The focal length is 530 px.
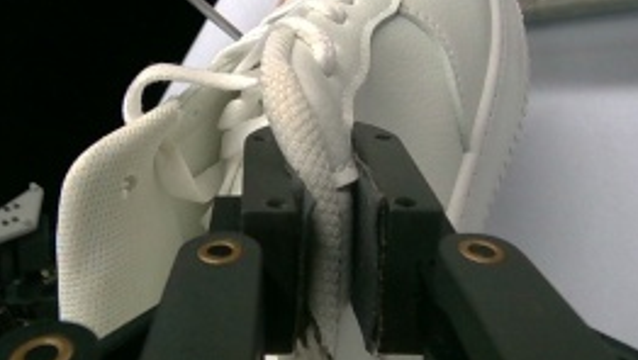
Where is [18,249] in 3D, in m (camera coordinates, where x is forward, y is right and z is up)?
(0.358, -0.212, -0.049)

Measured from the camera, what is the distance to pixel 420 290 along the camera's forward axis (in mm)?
81

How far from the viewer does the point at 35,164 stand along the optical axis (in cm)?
111.3

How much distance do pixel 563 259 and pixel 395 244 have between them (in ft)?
0.57

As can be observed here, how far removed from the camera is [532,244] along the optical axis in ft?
0.78

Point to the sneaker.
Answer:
(420, 27)

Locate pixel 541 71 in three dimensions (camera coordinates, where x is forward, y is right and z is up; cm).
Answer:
(27.7, 11.3, 5.6)

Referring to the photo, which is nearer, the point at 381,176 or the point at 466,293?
the point at 466,293

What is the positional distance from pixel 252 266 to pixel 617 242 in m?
0.19

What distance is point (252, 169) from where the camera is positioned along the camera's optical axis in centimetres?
9.2

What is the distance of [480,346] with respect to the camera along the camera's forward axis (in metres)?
0.06

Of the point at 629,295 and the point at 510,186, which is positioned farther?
the point at 510,186

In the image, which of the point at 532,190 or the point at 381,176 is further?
the point at 532,190

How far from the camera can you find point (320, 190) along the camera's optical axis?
90 millimetres

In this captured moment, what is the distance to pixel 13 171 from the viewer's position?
1.08 meters

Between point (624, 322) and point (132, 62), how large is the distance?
1.20m

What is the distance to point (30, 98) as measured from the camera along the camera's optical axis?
1082 millimetres

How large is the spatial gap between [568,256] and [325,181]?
0.17m
